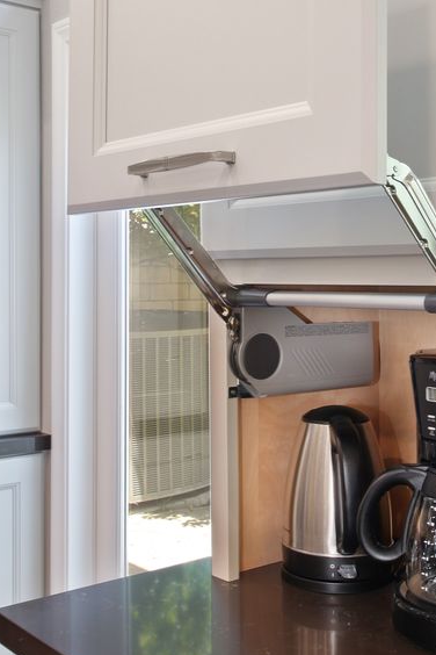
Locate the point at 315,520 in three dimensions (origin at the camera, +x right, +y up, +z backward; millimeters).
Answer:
(148, -287, -1437)

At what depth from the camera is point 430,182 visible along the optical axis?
102 cm

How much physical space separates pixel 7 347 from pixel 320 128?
6.30 ft

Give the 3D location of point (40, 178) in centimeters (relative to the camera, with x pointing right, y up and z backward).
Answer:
(-51, 43, -267)

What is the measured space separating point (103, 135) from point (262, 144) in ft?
1.12

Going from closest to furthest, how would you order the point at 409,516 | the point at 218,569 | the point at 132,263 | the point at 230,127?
the point at 230,127 → the point at 409,516 → the point at 218,569 → the point at 132,263

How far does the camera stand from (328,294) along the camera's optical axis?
1266mm

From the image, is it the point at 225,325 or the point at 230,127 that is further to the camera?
the point at 225,325

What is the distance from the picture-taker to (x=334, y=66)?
2.63 ft

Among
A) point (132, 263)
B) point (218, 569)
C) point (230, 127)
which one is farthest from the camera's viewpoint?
point (132, 263)

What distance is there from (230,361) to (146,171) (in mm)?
487

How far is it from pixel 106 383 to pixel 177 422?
1.15 feet

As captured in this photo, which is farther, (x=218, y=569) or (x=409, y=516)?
(x=218, y=569)

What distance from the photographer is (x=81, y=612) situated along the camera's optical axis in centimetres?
143

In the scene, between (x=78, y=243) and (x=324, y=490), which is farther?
(x=78, y=243)

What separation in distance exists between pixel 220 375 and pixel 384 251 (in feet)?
1.51

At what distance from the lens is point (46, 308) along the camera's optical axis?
2.65 metres

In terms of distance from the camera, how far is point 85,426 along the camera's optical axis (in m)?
2.61

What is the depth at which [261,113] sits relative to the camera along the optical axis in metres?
0.91

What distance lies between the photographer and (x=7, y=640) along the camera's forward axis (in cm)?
142

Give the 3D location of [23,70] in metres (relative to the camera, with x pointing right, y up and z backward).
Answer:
(-0.54, 0.72, -2.59)

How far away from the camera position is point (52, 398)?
2.63 meters

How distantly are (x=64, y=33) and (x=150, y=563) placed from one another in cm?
141
